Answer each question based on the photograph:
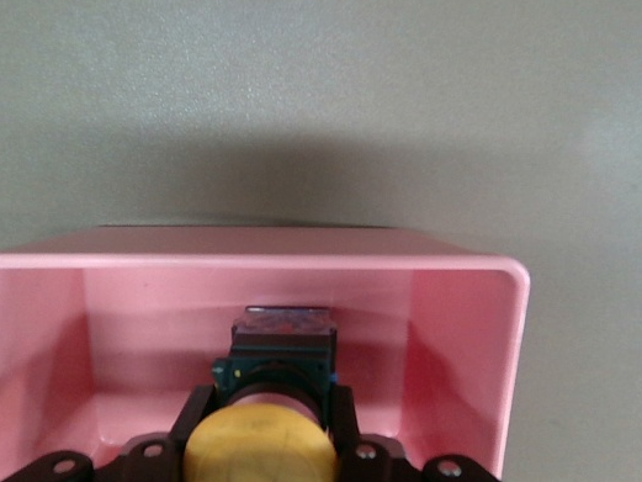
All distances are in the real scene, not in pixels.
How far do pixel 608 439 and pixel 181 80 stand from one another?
0.790ft

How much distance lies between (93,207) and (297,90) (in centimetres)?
8.6

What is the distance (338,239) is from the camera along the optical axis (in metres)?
0.147

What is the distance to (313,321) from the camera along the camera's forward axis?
17.0cm

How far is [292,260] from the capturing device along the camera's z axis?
114 millimetres

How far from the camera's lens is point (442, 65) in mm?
175

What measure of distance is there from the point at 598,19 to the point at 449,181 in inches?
3.14

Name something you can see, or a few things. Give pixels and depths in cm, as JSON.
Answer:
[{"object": "pink bin", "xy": [21, 338], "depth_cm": 13.5}, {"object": "yellow-orange-capped button", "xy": [261, 467], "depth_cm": 11.2}]

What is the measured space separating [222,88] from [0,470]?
0.442 ft

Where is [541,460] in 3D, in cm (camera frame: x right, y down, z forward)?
(10.1, 10.1, 22.1)

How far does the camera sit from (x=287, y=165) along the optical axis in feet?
0.579

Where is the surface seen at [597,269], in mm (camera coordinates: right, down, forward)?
(115, 12, 201)

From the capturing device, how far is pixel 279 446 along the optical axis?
11.2 cm

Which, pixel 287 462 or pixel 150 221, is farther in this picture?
pixel 150 221

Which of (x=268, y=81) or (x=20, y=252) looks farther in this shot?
(x=268, y=81)

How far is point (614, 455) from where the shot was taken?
8.84 inches

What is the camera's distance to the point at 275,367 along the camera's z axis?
5.56 inches

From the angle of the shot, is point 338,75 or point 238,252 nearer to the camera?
point 238,252
